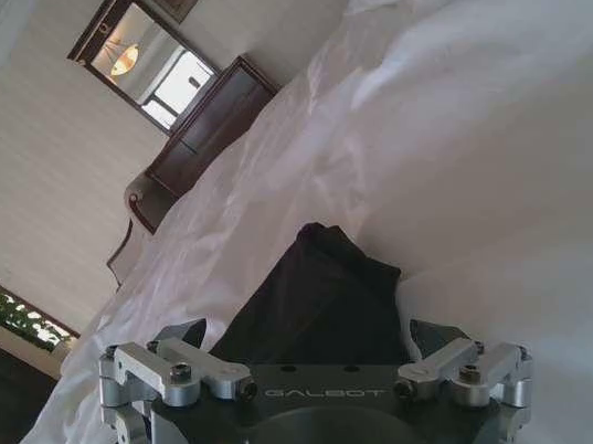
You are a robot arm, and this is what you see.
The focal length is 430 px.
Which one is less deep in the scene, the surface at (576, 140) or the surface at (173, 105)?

the surface at (576, 140)

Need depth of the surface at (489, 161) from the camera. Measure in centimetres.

about 29.6 cm

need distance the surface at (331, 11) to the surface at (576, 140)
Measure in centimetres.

about 344.6 cm

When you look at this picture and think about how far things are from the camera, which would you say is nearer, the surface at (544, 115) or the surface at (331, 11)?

the surface at (544, 115)

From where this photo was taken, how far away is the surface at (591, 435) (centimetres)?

about 16.8 cm

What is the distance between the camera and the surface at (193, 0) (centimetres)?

about 324.9 cm

